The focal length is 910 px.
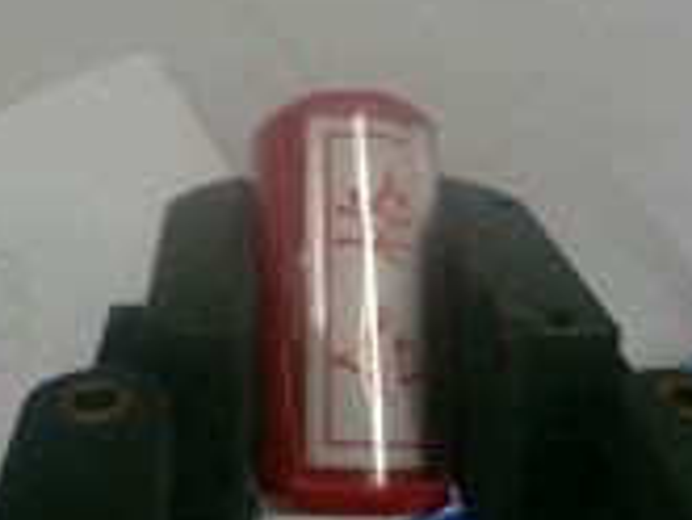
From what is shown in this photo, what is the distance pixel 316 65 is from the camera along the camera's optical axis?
9.75 inches

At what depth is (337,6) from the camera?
0.843ft

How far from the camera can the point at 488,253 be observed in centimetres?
8.9

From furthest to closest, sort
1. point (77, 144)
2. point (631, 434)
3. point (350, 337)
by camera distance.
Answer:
point (77, 144), point (350, 337), point (631, 434)

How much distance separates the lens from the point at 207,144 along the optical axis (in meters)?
0.226

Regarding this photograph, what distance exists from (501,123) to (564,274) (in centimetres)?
16.3

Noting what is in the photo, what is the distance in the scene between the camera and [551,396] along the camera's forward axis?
7.7 cm

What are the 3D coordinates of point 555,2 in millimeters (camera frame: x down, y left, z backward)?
(-74, -59, -262)

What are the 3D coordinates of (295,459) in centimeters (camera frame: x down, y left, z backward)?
(1.9, 0.5, -8.9)

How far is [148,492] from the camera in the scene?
0.200ft

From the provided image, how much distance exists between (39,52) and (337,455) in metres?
0.193

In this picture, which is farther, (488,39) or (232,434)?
(488,39)

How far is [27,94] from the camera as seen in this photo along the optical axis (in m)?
0.239

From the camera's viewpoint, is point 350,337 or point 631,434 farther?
point 350,337

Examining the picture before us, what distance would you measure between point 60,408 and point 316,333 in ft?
0.099

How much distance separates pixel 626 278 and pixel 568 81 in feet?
0.192

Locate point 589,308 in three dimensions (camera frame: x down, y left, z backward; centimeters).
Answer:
(0.4, -2.0, -8.0)

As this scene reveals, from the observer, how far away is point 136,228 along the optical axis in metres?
0.213

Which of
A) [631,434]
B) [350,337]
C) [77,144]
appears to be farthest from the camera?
[77,144]

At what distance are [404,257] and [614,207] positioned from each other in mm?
151

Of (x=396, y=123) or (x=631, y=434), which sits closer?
(x=631, y=434)

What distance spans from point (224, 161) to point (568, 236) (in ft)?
0.283

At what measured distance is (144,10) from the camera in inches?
9.96
